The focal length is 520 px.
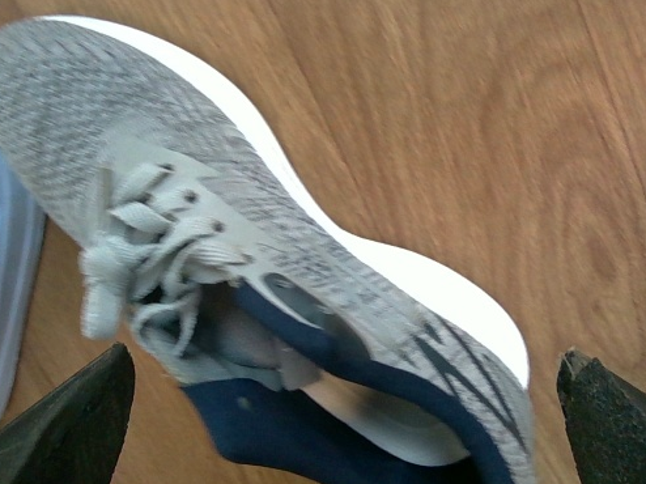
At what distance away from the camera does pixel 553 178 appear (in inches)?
8.83

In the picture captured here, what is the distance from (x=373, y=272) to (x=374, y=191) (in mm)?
58

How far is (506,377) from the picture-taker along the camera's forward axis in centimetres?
18.5

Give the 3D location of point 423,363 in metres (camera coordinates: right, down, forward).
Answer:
(0.031, 0.038, 0.164)

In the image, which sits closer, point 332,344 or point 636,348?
point 332,344

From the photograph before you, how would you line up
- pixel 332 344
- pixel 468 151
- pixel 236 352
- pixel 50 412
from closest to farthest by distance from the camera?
pixel 50 412 < pixel 332 344 < pixel 236 352 < pixel 468 151

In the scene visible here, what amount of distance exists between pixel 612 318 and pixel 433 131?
0.380 feet

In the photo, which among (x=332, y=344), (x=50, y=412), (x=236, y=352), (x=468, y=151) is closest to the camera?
(x=50, y=412)

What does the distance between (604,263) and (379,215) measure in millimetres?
99

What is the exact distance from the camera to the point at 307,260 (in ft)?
0.54

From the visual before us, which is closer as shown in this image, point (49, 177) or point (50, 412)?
point (50, 412)

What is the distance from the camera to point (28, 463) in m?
0.06

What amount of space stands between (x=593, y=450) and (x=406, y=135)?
159mm

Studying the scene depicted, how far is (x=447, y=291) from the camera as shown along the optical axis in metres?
0.22

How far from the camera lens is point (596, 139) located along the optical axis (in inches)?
8.57

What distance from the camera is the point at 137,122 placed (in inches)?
7.00

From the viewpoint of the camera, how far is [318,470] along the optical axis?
164 mm

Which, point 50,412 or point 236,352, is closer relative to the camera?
point 50,412

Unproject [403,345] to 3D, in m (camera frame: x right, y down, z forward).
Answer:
(0.025, 0.033, 0.165)

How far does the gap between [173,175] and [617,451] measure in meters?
0.14

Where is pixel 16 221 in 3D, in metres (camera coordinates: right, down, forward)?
(-0.149, -0.010, 0.245)

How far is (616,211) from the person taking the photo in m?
0.23

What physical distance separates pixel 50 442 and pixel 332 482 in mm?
118
